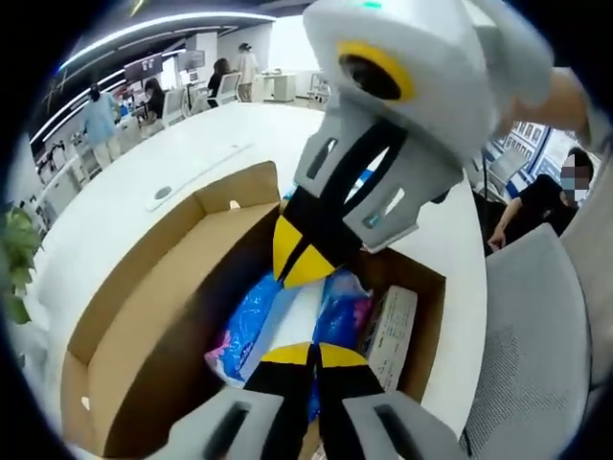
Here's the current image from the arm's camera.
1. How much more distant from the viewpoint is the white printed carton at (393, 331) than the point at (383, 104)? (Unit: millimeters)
70
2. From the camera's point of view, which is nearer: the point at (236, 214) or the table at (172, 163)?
point at (236, 214)
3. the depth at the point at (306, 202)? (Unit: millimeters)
111
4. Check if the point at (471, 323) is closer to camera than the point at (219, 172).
yes
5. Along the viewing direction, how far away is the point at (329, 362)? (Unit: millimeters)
80
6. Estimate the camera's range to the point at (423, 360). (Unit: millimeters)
105
